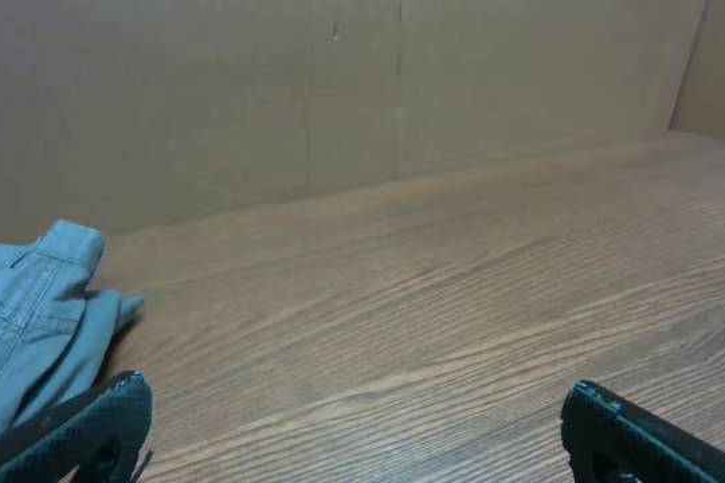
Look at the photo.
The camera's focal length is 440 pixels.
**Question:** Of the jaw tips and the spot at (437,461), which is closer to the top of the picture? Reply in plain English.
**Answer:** The jaw tips are nearer the top of the picture than the spot at (437,461).

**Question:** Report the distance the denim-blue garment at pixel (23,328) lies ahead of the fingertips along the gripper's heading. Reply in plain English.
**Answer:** Estimated 6.1 inches.

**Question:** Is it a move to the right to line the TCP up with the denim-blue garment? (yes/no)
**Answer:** no

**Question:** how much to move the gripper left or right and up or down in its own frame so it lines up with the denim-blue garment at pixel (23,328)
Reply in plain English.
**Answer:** Move 8.6 inches to the left and 4.0 inches down.

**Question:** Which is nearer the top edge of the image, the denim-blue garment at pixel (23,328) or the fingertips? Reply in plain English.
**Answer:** The denim-blue garment at pixel (23,328) is nearer the top of the image than the fingertips.

